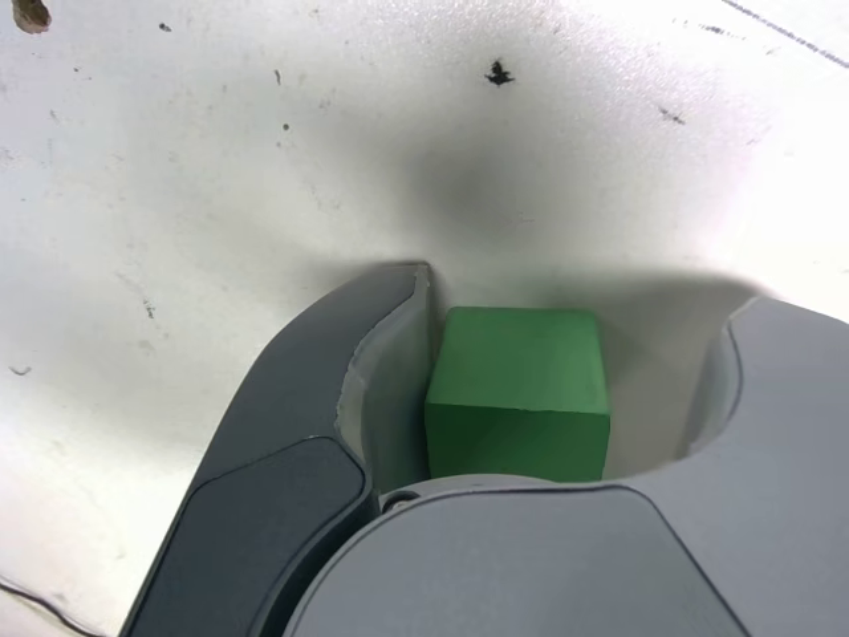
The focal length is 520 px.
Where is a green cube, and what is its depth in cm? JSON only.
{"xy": [518, 394], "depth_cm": 11.5}
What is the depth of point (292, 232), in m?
0.142
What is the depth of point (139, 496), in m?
0.232
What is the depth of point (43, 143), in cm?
14.0
